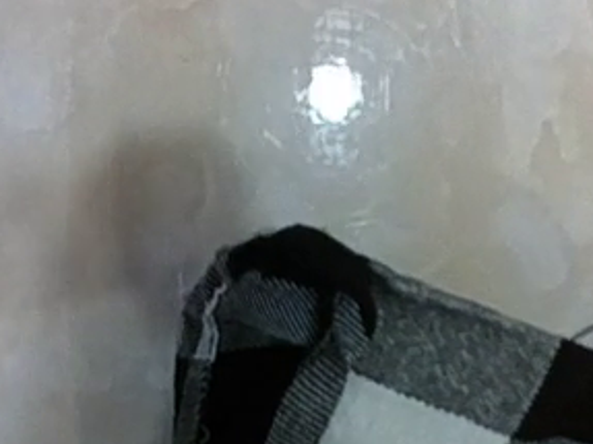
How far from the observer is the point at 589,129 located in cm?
16.4

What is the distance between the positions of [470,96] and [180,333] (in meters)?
0.088

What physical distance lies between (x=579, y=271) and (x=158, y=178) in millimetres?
105

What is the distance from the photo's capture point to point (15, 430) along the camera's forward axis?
0.162 meters

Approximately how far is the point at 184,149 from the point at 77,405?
0.067 m

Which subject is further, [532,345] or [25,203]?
[25,203]

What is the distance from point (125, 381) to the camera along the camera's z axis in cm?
16.3

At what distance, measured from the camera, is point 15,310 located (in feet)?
0.525

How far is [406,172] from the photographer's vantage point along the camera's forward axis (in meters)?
0.163

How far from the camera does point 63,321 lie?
0.528 ft

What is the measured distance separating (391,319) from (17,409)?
0.096 meters

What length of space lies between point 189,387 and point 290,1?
0.092 metres

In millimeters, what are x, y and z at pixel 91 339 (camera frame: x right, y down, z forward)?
(-49, 27, 162)

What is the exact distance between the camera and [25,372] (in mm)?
161

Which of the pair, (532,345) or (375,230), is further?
(375,230)

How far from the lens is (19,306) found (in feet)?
0.525

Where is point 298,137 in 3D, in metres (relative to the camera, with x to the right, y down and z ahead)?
(0.000, -0.019, 0.160)

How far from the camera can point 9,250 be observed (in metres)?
0.159

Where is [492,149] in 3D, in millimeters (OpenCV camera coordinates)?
(46, -18, 163)
